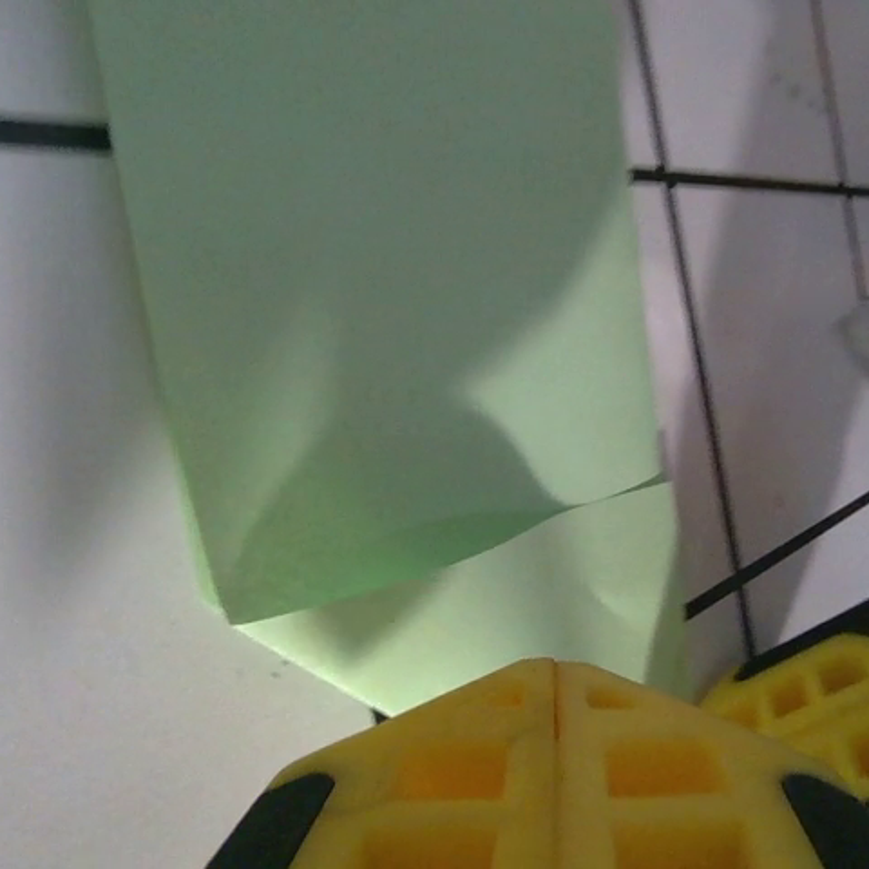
forward gap from fingertips along the tool axis to the green paper sheet at (377, 189) (millimetres) = 55
sideways offset of the green paper sheet at (377, 189) from fingertips (millimetres) = left by 28
